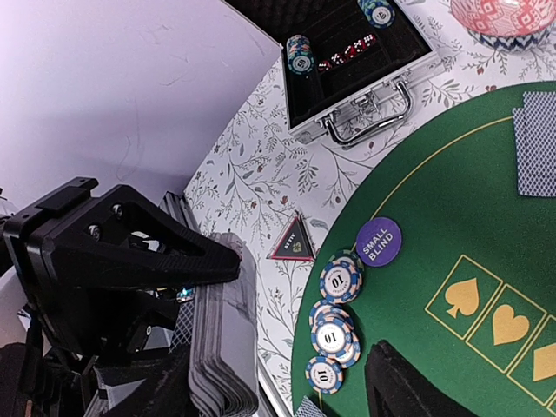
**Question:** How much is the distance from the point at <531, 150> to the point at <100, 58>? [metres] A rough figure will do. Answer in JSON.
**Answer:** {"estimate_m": 0.62}

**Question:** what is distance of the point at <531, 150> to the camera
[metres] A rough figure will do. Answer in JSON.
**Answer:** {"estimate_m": 0.18}

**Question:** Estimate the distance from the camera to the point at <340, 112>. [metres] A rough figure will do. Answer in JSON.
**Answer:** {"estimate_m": 0.33}

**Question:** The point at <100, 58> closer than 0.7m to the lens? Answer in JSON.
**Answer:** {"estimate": true}

